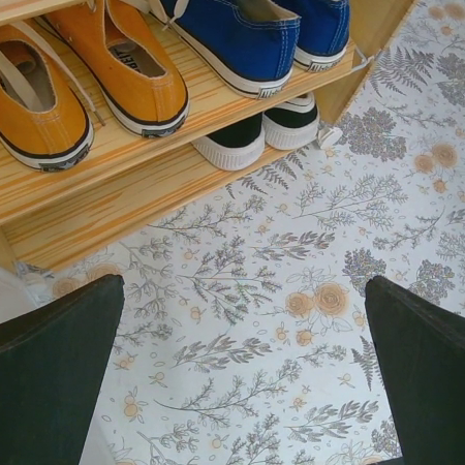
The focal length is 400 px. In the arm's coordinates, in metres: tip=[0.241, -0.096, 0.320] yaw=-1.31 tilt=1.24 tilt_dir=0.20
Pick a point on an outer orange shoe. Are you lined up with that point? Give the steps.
Outer orange shoe: pixel (143, 87)
Where the gripper would land, going straight down: (197, 350)
Offset right in the image ≈ -0.057 m
Offset up in the image ≈ 0.162 m
Image right, in the arm's axes = (cos(yaw), sin(yaw)) = (cos(-1.31), sin(-1.31)) = (0.258, -0.966)
Image up, in the arm's axes = (-sin(yaw), cos(yaw)) = (0.966, 0.258)
Move = offset right · image right + offset up · image up = -0.057 · (0.258, -0.966) + 0.162 · (0.966, 0.258) = (0.142, 0.097) m
Goal = tip + move = (0.241, -0.096) + (0.142, 0.097) = (0.383, 0.001) m
Length of the move = √(0.142² + 0.097²) = 0.172 m
Lined up (within 0.02 m)? 0.172 ≥ 0.02, so no
